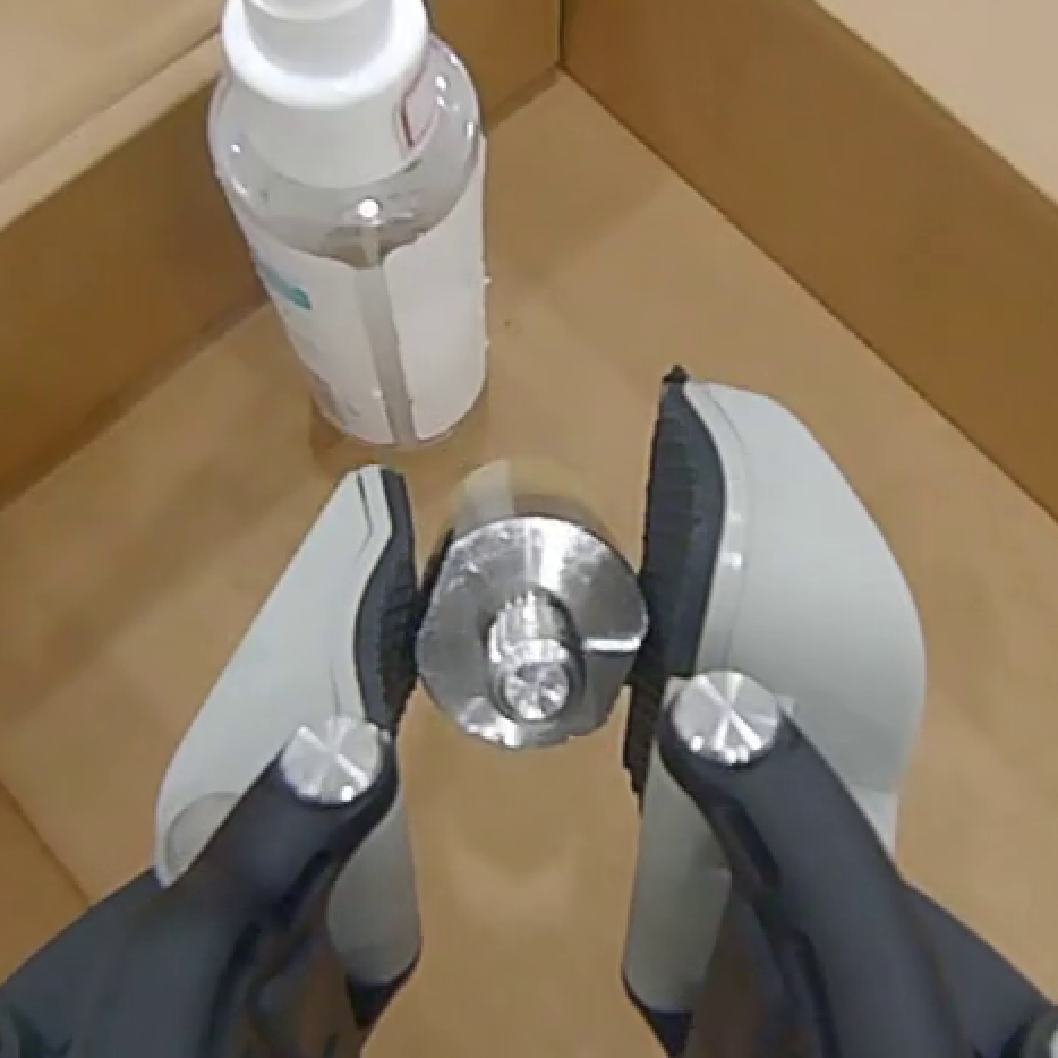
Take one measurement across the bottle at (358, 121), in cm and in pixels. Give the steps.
Real span ≈ 3.9 cm
Edge pixels: (217, 183), (467, 75)
Span in the image = sqrt((467 - 217)^2 + (183 - 75)^2) = 272 px
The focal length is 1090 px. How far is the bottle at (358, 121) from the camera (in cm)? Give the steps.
Distance from the camera = focal length * real span / span in the image = 1090 * 3.9 / 272 = 15.6 cm
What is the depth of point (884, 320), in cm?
24.3
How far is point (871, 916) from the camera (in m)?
0.07
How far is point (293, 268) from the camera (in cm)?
16.5
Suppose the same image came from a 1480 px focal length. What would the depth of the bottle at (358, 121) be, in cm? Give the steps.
Distance from the camera = focal length * real span / span in the image = 1480 * 3.9 / 272 = 21.2 cm
